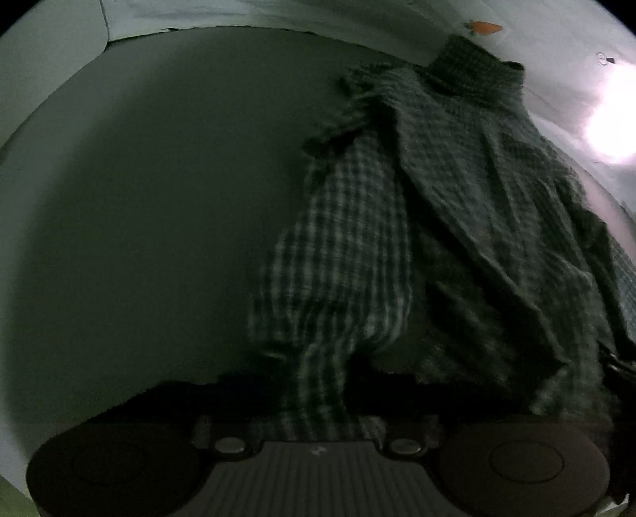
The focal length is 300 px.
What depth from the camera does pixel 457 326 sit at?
0.165 m

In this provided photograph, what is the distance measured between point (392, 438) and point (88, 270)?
0.192m

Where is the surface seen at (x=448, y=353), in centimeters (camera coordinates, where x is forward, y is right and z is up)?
(16.3, 7.9, -3.8)

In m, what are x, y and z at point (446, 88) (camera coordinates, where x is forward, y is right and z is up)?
(0.342, 0.197, 0.304)

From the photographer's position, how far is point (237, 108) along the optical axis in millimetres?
232

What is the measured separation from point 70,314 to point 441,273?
0.236 m

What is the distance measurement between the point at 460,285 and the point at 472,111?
0.318 metres

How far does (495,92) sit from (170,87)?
17.36 inches

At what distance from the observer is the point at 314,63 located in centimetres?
29.8

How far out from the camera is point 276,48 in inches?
12.11

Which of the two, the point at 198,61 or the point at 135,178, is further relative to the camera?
the point at 198,61

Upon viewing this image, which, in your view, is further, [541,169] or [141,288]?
[541,169]

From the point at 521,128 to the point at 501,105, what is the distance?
0.169 ft

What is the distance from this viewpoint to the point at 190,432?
2.52 inches

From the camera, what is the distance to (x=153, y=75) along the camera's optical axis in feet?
0.794

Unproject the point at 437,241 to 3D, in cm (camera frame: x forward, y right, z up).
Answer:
(18.2, 7.9, 3.1)

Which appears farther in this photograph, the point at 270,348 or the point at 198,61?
the point at 198,61

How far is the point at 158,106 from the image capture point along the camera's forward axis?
219mm

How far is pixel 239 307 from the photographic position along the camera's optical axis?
0.163 metres

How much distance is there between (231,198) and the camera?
0.189 metres

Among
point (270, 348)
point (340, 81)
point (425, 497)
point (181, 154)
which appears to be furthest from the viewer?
point (340, 81)

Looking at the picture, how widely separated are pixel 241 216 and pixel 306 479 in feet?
0.541

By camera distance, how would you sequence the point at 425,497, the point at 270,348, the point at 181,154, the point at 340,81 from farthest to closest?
the point at 340,81, the point at 181,154, the point at 270,348, the point at 425,497
